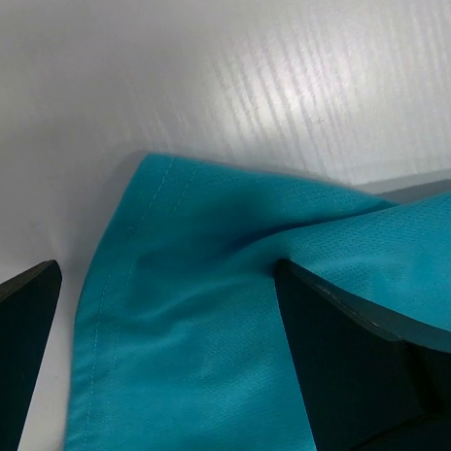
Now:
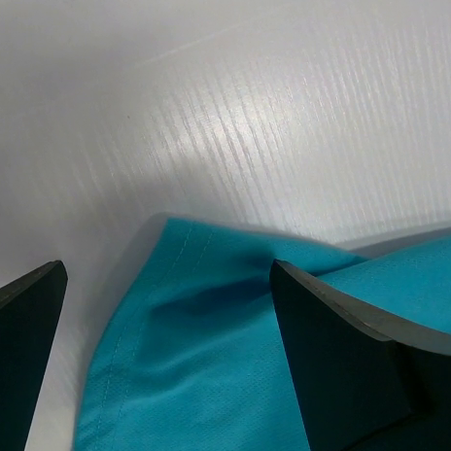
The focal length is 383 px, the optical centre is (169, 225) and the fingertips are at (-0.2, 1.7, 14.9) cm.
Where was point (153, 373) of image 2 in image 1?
[144, 320]
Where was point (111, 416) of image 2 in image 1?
[105, 362]
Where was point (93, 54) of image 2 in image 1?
out of view
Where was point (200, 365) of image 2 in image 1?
[196, 312]
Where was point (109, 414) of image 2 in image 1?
[102, 360]
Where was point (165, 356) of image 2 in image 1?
[157, 300]
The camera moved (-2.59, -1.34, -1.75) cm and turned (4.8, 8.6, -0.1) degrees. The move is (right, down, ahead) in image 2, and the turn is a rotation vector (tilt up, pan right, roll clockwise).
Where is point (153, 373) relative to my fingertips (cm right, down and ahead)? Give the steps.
In image 1: (144, 320)
Lens distortion: small
Without the rotation = (144, 320) rotated by (-4.8, -8.6, 0.1) degrees = (84, 357)
Parallax in x = 84 - 153 = -69 px
Pixels from centre = 84 - 169 = -85 px
Depth = (focal length * move right - pixels from centre * move ahead) / parallax = (383 * (-2.59) - (-85) * (-1.75)) / (-69) = (-991.97 - 148.75) / (-69) = -1140.72 / (-69) = 16.5 cm
Right of the camera = (x - centre x) * depth / focal length = (153 - 169) * 16.5 / 383 = -0.7 cm
Down from the camera = (y - centre y) * depth / focal length = (373 - 225) * 16.5 / 383 = 6.4 cm
Offset = (right, down, depth) - fingertips = (-0.7, 6.4, 16.5) - (-0.2, 1.7, 14.9) = (-0.5, 4.7, 1.6) cm
Between the fingers? no
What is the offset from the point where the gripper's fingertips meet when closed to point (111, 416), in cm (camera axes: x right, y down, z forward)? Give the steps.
In image 1: (105, 362)
Lens distortion: small
Without the rotation = (105, 362) rotated by (-4.8, -8.6, 0.1) degrees = (40, 405)
Parallax in x = 40 - 111 = -71 px
Pixels from centre = 40 - 169 = -129 px
Depth = (focal length * move right - pixels from centre * move ahead) / parallax = (383 * (-2.59) - (-129) * (-1.75)) / (-71) = (-991.97 - 225.75) / (-71) = -1217.72 / (-71) = 17.2 cm
Right of the camera = (x - centre x) * depth / focal length = (111 - 169) * 17.2 / 383 = -2.6 cm
Down from the camera = (y - centre y) * depth / focal length = (416 - 225) * 17.2 / 383 = 8.6 cm
Offset = (right, down, depth) - fingertips = (-2.6, 8.6, 17.2) - (-0.2, 1.7, 14.9) = (-2.4, 6.9, 2.3) cm
Between the fingers? no
